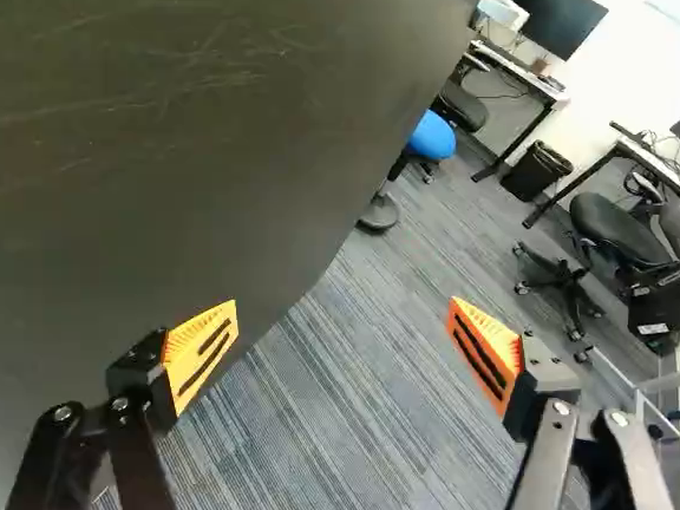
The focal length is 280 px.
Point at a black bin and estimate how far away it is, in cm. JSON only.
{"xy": [535, 171], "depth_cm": 234.2}
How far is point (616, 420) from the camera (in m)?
0.095
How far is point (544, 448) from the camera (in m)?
0.088
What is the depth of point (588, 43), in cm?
199.7
